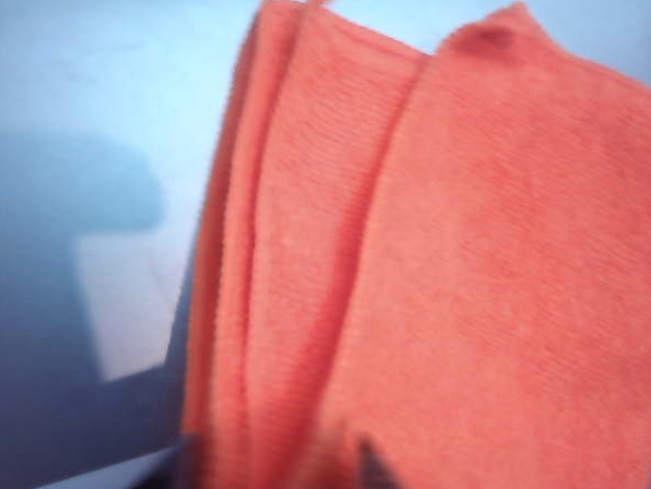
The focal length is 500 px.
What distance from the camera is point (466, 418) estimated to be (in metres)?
0.143

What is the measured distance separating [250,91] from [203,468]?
0.325 feet

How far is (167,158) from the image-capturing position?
0.145 metres

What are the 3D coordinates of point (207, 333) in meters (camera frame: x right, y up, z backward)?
(-0.031, -0.023, -0.132)

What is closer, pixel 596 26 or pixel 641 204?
pixel 641 204

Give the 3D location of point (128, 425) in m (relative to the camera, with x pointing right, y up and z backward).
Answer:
(-0.054, -0.050, -0.138)

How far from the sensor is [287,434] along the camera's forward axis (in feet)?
0.417

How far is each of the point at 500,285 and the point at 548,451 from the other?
0.051 meters

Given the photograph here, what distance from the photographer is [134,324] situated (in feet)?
0.461

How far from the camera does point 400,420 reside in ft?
0.444

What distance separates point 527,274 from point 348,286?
0.186 feet

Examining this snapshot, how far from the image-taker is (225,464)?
12.2cm

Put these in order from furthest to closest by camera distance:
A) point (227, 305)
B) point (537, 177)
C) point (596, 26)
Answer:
point (596, 26) > point (537, 177) > point (227, 305)

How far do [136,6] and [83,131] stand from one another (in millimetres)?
39

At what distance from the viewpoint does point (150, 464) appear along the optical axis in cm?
13.9

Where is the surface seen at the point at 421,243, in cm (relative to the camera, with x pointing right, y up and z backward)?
(2.8, 0.0, -14.7)

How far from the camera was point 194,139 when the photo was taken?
147mm

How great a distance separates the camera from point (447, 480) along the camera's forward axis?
136 millimetres

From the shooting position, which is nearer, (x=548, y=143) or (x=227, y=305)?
(x=227, y=305)

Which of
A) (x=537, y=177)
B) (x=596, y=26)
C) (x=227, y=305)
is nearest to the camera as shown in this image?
(x=227, y=305)

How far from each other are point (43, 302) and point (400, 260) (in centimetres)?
9.8

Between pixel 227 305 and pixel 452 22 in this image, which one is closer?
pixel 227 305

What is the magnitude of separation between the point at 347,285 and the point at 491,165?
0.189 feet
